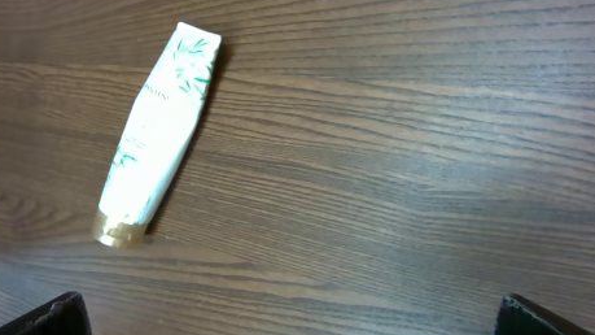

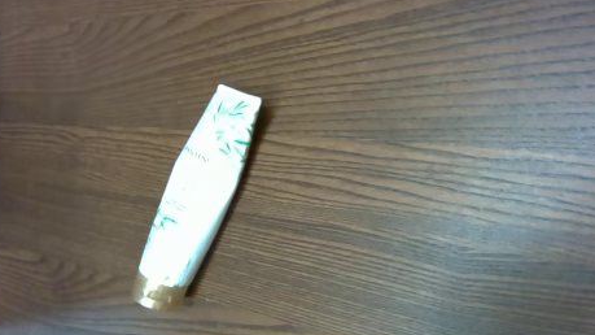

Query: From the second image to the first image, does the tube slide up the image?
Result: yes
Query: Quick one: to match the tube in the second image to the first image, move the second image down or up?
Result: up
